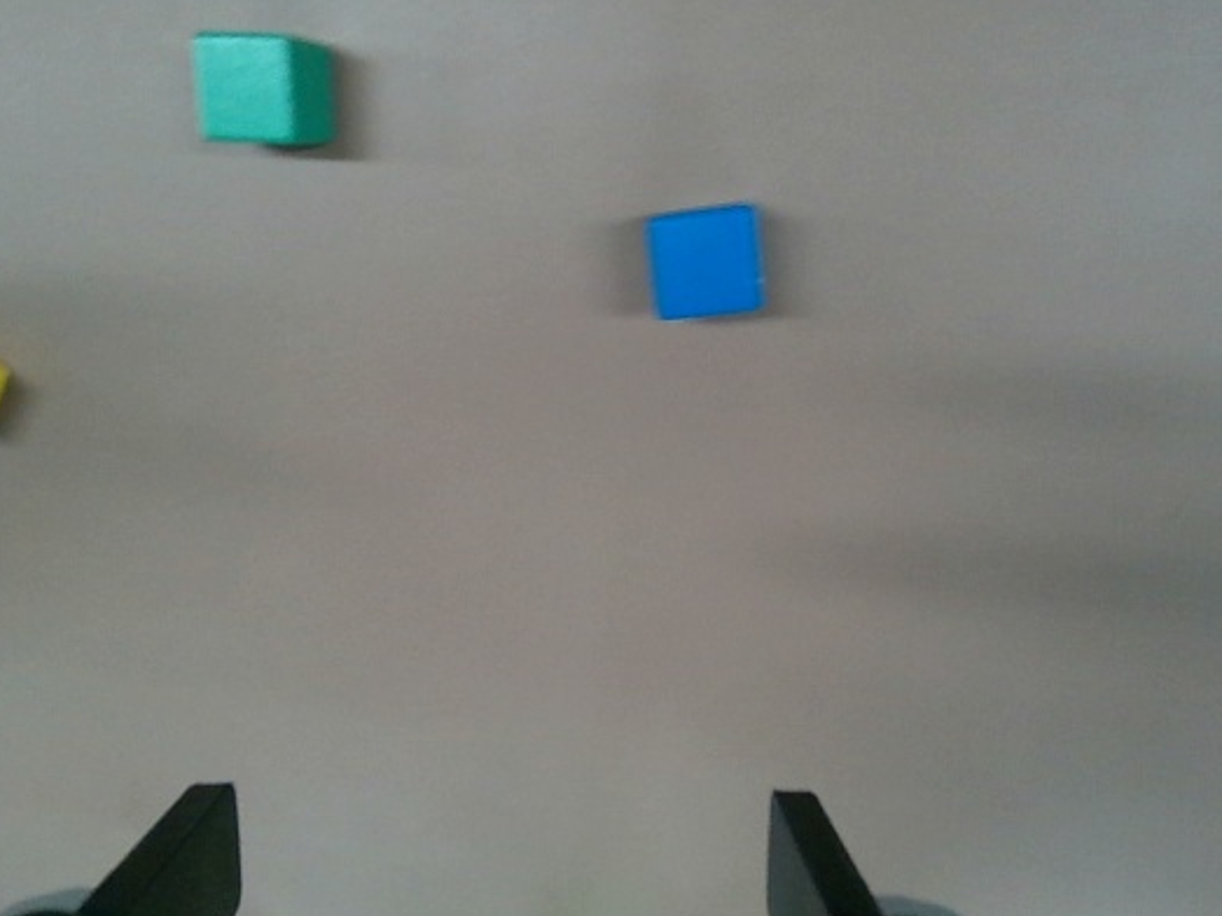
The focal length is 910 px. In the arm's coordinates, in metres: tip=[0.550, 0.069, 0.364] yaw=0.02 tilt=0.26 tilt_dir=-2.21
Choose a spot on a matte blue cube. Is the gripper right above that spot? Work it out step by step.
Matte blue cube: pixel (704, 251)
Where the gripper would land: (653, 386)
Error right in the picture ≈ 0.026 m
Error up in the picture ≈ 0.077 m
Picture right, in the arm's axes = (cos(yaw), sin(yaw)) = (cos(0.02), sin(0.02)) = (1.000, 0.020)
Picture up, in the arm's axes = (-sin(yaw), cos(yaw)) = (-0.020, 1.000)
Move = error right · picture right + error up · picture up = 0.026 · (1.000, 0.020) + 0.077 · (-0.020, 1.000) = (0.024, 0.078) m
New position = tip + move = (0.550, 0.069) + (0.024, 0.078) = (0.574, 0.147) m
Distance to move = √(0.024² + 0.078²) = 0.082 m
Lined up (within 0.02 m)? 0.082 ≥ 0.02, so no
